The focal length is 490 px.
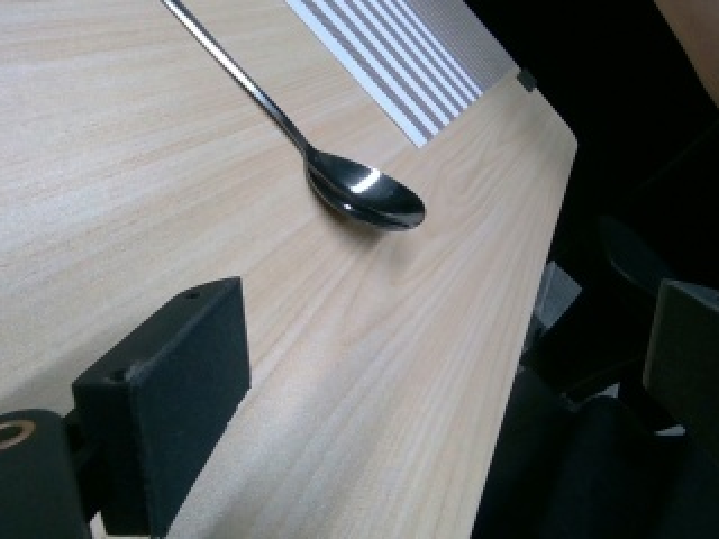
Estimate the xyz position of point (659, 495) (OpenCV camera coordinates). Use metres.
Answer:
(0.167, 0.126, 0.255)

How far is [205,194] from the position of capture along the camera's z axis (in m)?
0.156

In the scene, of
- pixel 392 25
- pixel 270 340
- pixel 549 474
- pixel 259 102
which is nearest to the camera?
pixel 270 340

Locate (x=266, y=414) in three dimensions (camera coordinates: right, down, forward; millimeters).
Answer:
(-24, 38, 130)

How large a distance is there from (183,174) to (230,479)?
90 mm

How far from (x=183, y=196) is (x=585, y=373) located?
0.516m

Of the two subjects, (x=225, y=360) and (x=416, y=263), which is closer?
(x=225, y=360)

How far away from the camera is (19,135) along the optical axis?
13.0 centimetres

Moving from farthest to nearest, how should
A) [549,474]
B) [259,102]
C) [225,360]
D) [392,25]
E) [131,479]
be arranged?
[392,25], [549,474], [259,102], [225,360], [131,479]

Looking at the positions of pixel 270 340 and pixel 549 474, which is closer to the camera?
pixel 270 340

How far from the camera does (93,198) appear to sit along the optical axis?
0.133 meters

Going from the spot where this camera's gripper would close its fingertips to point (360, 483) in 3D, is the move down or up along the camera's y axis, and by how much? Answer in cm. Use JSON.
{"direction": "down", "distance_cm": 5.2}

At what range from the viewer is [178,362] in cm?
7.2

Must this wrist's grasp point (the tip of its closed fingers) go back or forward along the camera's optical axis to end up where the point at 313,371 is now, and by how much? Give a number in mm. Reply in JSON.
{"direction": "forward", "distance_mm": 33}

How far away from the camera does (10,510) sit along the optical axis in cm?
5.0

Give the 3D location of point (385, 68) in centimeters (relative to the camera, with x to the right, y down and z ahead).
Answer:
(1.6, -11.7, 28.3)

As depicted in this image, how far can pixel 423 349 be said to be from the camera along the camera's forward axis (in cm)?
17.9

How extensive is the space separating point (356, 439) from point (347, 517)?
21mm

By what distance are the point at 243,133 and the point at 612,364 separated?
47.9 centimetres

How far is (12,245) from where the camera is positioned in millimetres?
115

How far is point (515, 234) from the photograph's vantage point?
277 mm

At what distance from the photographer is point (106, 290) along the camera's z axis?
122 millimetres

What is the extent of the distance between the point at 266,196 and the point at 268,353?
5.8cm

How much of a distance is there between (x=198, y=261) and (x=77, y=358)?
0.041m

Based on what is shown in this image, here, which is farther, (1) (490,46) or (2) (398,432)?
(1) (490,46)

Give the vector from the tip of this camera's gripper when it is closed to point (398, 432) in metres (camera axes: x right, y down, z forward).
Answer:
(-0.008, 0.043, 0.040)

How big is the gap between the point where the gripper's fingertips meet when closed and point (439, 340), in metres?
0.078
